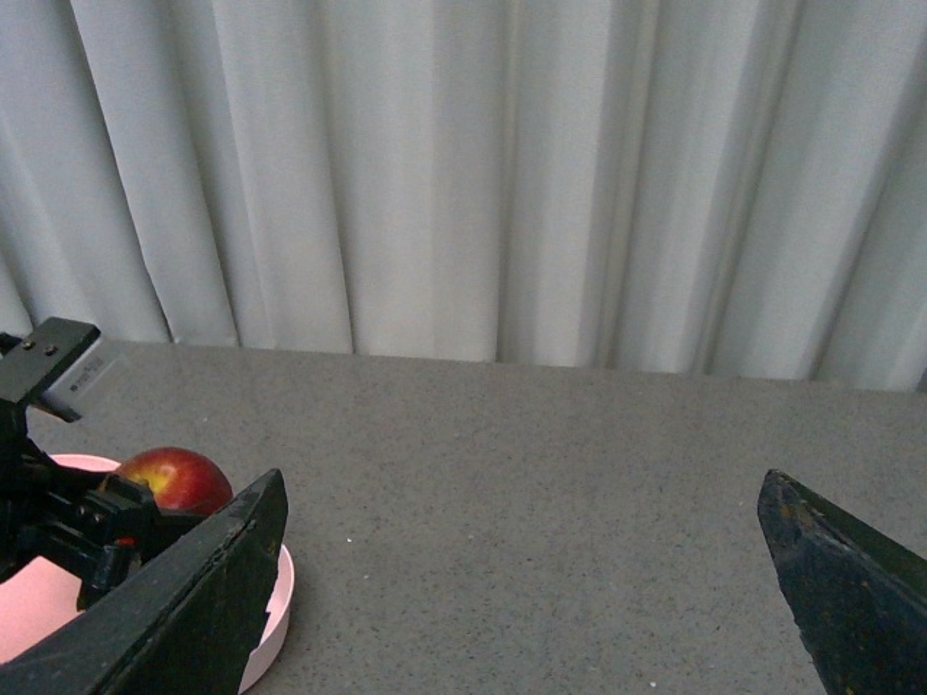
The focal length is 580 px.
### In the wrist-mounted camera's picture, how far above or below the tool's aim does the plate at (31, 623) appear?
Down by 28.2 centimeters.

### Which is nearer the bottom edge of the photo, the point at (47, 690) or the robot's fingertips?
The point at (47, 690).

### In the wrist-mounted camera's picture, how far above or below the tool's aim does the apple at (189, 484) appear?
Down by 16.6 centimeters.

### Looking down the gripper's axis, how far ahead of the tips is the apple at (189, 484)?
Roughly 17.8 centimeters.

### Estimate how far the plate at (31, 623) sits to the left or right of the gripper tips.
Left by 30.1 centimeters.

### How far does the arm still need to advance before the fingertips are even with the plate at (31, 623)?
Roughly 16.7 centimeters.

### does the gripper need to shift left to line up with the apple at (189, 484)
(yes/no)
Yes.

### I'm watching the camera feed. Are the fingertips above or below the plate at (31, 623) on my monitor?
Above.

